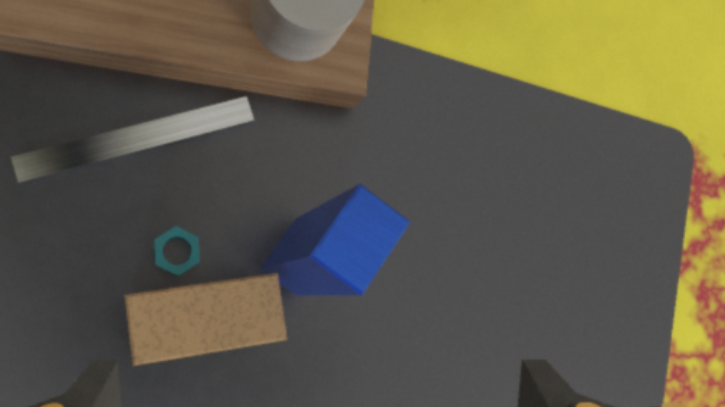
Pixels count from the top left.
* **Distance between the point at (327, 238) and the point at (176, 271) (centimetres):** 9 centimetres
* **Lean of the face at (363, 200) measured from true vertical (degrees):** 89 deg
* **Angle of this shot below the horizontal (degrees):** 71 deg
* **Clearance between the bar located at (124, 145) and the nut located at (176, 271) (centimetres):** 3 centimetres
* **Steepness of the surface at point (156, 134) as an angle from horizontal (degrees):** 0 deg
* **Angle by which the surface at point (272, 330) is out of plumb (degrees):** 90 deg
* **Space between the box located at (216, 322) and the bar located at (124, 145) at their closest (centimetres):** 5 centimetres
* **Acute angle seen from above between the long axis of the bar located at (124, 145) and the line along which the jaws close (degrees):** 18 deg
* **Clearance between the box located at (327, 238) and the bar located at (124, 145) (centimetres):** 4 centimetres
